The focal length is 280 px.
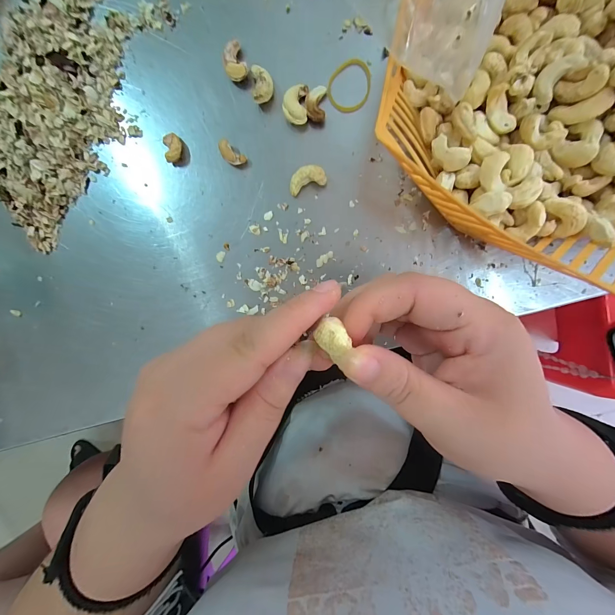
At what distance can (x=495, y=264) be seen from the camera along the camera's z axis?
0.203 meters

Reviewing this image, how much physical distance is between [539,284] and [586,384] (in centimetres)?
39.7

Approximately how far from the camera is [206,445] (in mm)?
102

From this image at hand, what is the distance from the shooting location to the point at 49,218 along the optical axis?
0.231m

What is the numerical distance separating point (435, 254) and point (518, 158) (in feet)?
0.232

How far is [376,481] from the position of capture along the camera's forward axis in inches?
9.00

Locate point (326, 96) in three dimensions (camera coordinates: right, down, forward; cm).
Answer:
(1.4, -15.5, 20.6)

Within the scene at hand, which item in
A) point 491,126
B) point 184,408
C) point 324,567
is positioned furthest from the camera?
point 491,126

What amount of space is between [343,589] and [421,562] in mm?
42

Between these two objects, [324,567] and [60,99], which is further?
[60,99]

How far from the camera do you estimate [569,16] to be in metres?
0.169

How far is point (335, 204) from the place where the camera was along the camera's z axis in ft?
0.694

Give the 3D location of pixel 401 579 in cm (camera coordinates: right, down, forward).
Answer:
(4.6, 13.4, 13.8)

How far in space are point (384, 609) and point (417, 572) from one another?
0.024 meters

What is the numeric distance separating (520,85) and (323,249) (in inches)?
5.86

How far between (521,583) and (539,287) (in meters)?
0.173

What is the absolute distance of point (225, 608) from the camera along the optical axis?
0.140 meters

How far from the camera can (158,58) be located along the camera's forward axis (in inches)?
8.44

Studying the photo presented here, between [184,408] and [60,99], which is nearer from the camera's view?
[184,408]

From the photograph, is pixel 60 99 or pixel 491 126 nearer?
pixel 491 126

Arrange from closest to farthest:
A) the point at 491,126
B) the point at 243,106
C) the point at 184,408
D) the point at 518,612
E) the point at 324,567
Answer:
the point at 184,408 → the point at 518,612 → the point at 324,567 → the point at 491,126 → the point at 243,106

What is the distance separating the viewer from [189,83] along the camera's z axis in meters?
0.215

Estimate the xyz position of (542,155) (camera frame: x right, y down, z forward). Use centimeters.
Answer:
(14.8, -9.5, 17.6)
